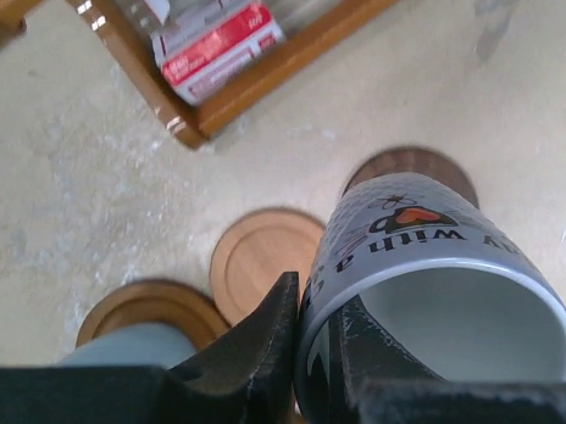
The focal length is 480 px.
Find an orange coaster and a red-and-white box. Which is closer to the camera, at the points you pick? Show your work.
Orange coaster: at (176, 305), depth ≈ 31.2 cm
Red-and-white box: at (222, 34), depth ≈ 26.0 cm
Comparison: 26.0 < 31.2
Closer to the camera: red-and-white box
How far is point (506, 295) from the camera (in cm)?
14.0
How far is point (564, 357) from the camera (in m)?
0.114
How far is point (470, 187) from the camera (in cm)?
30.4
